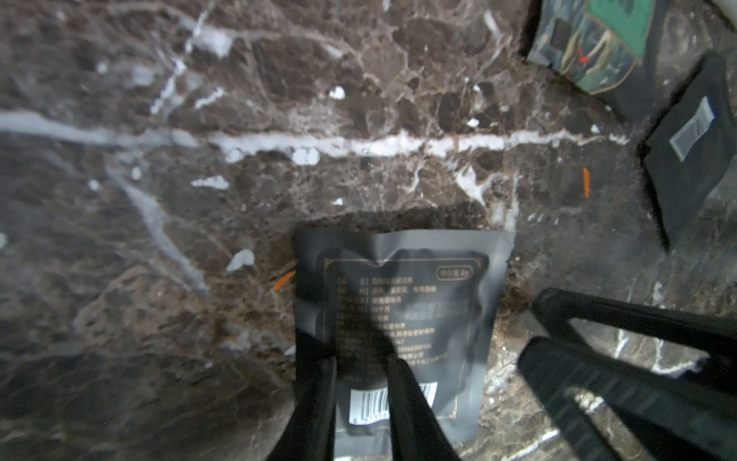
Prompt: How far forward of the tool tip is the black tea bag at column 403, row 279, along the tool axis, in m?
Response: 0.015 meters

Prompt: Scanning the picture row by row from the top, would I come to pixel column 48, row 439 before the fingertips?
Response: no

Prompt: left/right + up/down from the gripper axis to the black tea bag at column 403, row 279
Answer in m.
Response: 0.015 meters right, then 0.027 meters up

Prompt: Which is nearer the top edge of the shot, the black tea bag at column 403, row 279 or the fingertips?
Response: the black tea bag at column 403, row 279

